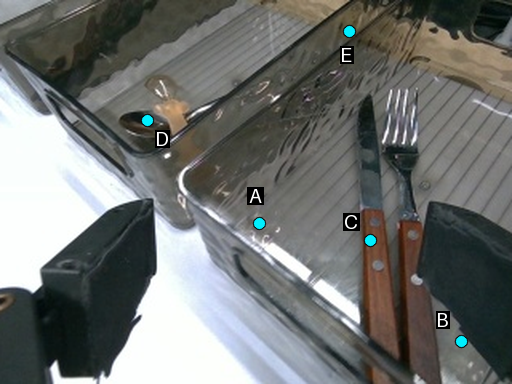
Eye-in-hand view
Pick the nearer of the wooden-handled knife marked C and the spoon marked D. wooden-handled knife
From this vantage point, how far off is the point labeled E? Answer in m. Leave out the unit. 0.229
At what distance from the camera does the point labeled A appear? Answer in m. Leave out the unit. 0.221
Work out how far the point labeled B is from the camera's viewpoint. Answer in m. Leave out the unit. 0.176
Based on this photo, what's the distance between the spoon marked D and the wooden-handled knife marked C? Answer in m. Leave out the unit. 0.177
